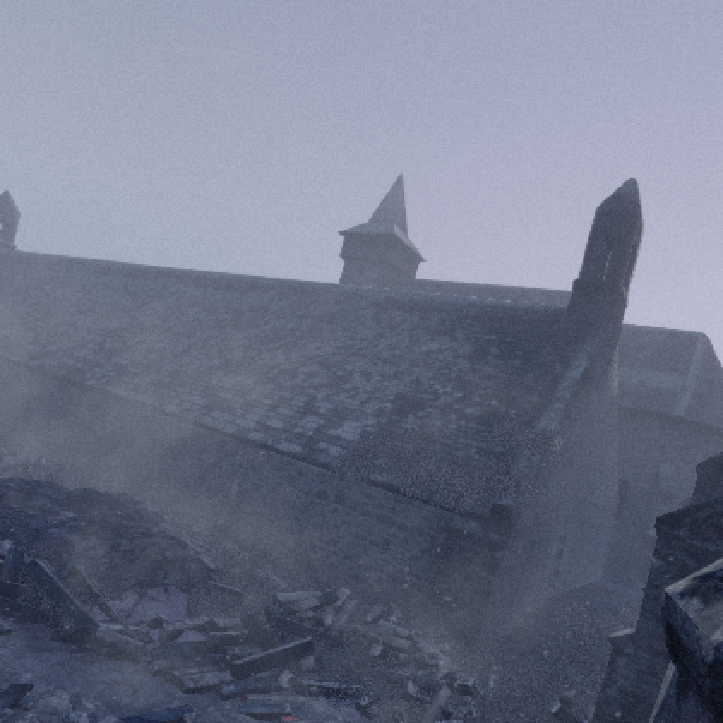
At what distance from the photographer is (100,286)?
30054 millimetres

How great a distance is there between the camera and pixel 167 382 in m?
19.0

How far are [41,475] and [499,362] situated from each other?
46.2 ft

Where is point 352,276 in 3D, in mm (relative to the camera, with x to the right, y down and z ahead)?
(-548, -5381, 37316)

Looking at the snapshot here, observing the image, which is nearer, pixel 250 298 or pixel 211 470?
pixel 211 470

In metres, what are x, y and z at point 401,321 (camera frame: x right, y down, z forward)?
(1.43, -1.30, 19.31)

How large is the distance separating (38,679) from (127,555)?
12.7 ft

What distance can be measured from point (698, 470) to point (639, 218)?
29.3 ft

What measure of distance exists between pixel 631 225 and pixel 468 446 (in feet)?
28.7

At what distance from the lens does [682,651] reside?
1777mm

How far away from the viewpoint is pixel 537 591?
14485 mm

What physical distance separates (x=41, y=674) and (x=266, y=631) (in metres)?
3.09

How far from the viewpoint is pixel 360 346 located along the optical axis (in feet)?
59.9

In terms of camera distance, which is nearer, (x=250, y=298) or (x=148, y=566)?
(x=148, y=566)

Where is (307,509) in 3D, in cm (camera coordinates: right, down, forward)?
(-138, 386, 1380)

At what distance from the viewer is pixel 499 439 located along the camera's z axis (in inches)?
495

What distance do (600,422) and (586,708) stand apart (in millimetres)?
10158

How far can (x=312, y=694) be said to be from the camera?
7753 millimetres

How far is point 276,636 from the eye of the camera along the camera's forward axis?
8954 mm

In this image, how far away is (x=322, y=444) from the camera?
14.3 meters

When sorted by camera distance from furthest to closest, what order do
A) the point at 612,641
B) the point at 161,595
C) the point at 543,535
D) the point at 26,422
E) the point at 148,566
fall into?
the point at 26,422
the point at 543,535
the point at 148,566
the point at 161,595
the point at 612,641

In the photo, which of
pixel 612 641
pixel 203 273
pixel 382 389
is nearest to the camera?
pixel 612 641

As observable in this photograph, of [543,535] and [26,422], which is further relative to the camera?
[26,422]
